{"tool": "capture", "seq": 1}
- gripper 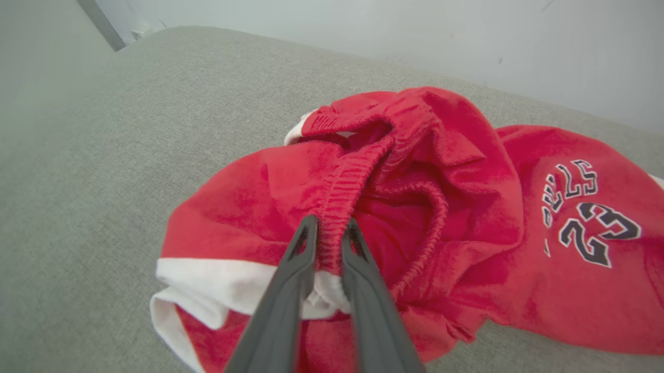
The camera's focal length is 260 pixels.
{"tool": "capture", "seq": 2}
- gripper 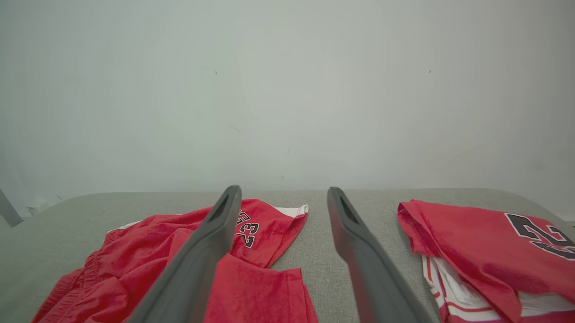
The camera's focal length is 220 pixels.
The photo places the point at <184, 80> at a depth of 64cm.
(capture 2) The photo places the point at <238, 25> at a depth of 56cm.
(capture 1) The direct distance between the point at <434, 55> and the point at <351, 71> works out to 31cm.
